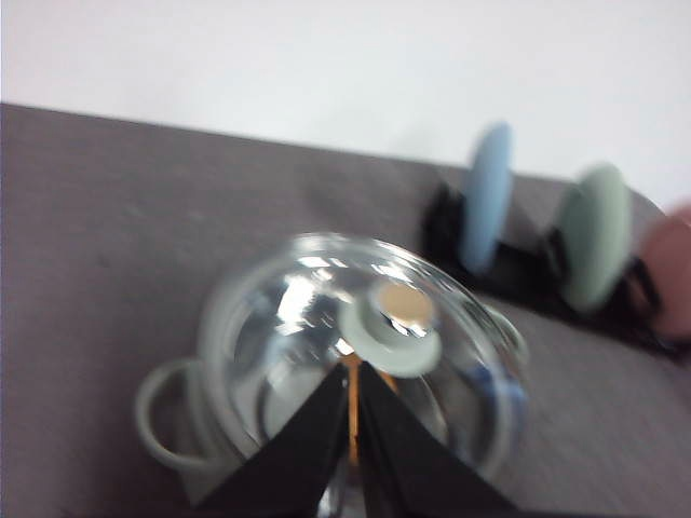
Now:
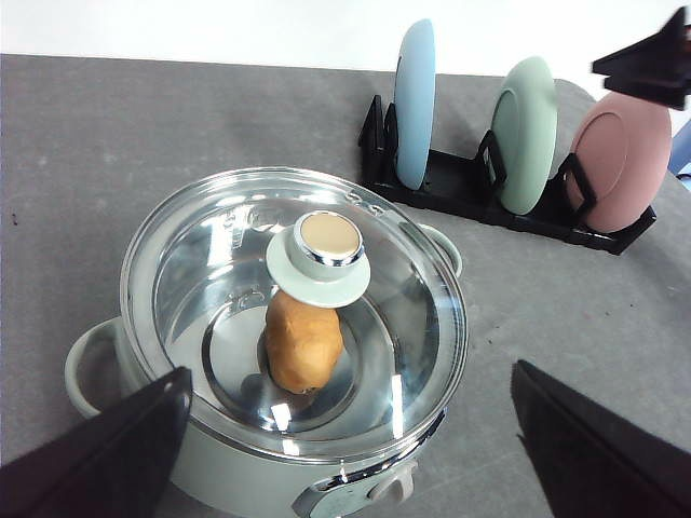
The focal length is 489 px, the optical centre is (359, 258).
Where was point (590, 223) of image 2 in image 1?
[652, 329]
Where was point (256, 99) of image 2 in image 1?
[331, 178]
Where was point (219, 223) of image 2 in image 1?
[296, 285]
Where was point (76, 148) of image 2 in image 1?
[169, 204]
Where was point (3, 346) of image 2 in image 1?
[77, 377]
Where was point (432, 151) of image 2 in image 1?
[497, 242]
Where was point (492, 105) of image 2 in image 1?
[557, 205]
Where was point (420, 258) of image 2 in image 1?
[483, 340]
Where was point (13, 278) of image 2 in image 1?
[96, 314]
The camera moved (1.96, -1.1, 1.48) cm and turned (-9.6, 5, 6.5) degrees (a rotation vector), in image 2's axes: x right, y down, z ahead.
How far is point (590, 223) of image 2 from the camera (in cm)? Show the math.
In image 1: (652, 329)
Lens distortion: small
Corrected for the turn = (652, 329) rotated by (9.6, -5, -6.5) degrees = (597, 216)
Shift in x = 597 − 590 = 7 px, too small to triangulate
Depth by eye ≈ 68.9 cm
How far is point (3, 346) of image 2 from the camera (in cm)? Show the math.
In image 1: (77, 377)
Lens distortion: small
Corrected for the turn = (77, 377) rotated by (9.6, -5, -6.5) degrees = (39, 331)
Shift in x = 39 − 3 = 36 px
Pixels from centre = 39 − 359 = -320 px
Depth = (focal length × move right − pixels from centre × move ahead) / shift = (489 × 1.96 − (-320) × 1.48) / 36 = (958.44 − (-473.6)) / 36 = 1432.04 / 36 = 39.8 cm
